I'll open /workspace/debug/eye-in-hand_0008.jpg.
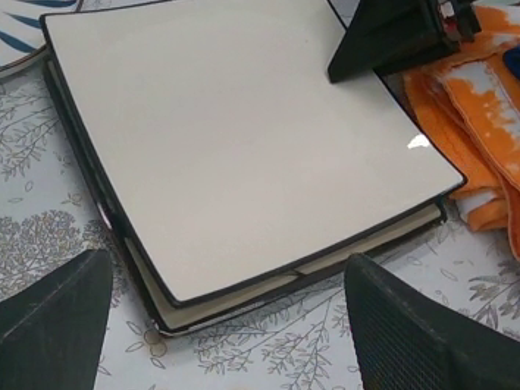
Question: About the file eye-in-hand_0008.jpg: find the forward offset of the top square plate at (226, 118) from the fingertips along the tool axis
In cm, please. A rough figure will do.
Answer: About 20 centimetres

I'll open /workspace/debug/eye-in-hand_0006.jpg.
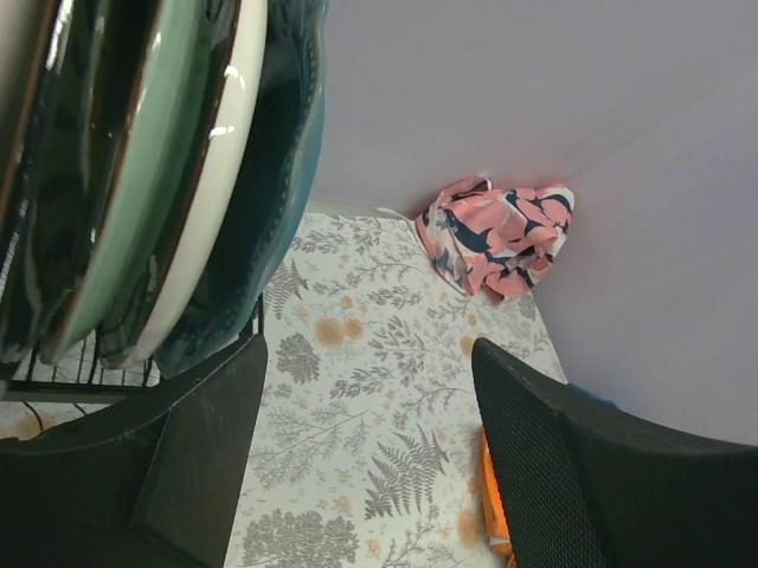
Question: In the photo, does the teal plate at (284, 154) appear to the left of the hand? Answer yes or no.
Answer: Yes

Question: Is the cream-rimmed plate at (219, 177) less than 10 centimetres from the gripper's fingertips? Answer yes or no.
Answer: Yes

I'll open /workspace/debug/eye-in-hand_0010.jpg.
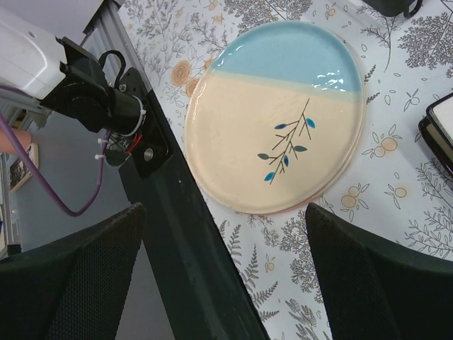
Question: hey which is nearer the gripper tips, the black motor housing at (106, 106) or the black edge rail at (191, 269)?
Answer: The black edge rail

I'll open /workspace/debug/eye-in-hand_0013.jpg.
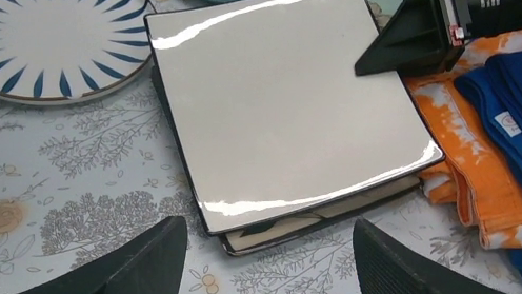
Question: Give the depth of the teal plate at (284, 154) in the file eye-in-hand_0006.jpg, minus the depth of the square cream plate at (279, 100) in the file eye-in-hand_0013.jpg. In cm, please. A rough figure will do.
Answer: -21 centimetres

